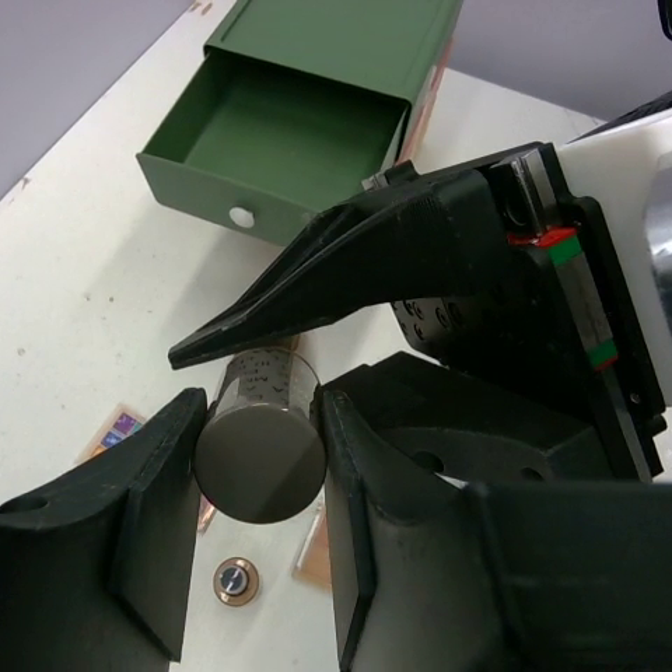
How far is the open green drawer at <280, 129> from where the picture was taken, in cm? 50.6 centimetres
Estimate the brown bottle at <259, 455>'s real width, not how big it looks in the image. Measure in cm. 2.7 centimetres
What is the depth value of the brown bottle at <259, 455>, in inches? 5.0 inches
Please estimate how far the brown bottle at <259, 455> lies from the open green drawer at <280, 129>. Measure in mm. 440 millimetres
